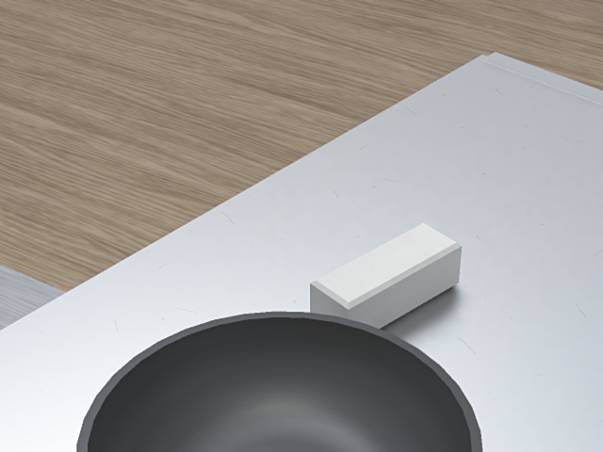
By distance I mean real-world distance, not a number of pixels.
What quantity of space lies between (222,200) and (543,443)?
2096 mm

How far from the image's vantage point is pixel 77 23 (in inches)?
123.52

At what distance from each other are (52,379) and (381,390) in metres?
0.108

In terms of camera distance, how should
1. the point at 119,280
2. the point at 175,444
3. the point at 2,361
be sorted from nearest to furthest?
the point at 175,444, the point at 2,361, the point at 119,280

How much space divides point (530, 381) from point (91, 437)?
143mm

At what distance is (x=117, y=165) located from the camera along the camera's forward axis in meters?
2.558

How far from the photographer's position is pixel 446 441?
342 millimetres

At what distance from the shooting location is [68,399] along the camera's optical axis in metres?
0.383

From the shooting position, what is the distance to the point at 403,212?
47.0 centimetres

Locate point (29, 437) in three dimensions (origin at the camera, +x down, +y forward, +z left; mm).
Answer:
(65, 369, 83)

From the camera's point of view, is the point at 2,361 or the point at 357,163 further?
the point at 357,163

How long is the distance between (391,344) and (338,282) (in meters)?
0.044

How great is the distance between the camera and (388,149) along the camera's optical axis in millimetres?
509

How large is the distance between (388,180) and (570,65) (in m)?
2.545

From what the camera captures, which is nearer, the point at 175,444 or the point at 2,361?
the point at 175,444

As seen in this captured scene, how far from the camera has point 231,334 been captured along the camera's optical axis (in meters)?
0.373

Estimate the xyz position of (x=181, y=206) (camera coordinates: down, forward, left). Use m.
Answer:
(-0.039, 2.426, 0.241)

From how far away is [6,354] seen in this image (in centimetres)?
40.1

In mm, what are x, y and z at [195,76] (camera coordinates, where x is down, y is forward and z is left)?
(-357, 2888, 253)

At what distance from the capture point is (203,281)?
1.423 feet

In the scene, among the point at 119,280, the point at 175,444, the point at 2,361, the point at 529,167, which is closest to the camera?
the point at 175,444

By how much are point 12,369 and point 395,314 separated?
12.9 cm

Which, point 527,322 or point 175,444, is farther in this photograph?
point 527,322
